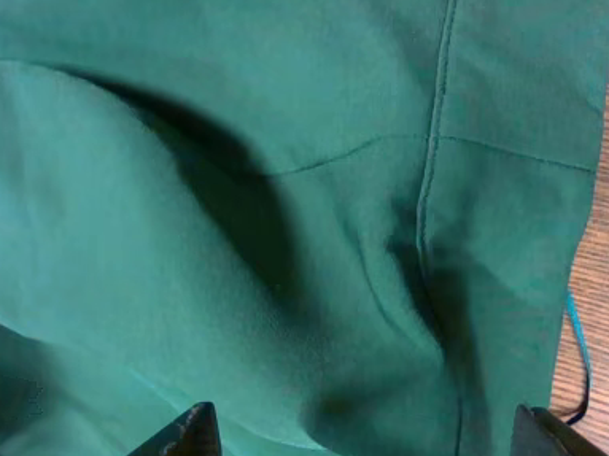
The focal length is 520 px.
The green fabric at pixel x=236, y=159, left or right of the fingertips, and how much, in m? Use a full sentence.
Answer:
Centering the tool tip on the green fabric at pixel x=236, y=159 calls for a sideways translation of 0.056 meters left.
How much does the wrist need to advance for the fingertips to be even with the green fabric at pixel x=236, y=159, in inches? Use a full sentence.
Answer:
The remaining forward travel before the fingers are even with the green fabric at pixel x=236, y=159 is 4.9 inches.
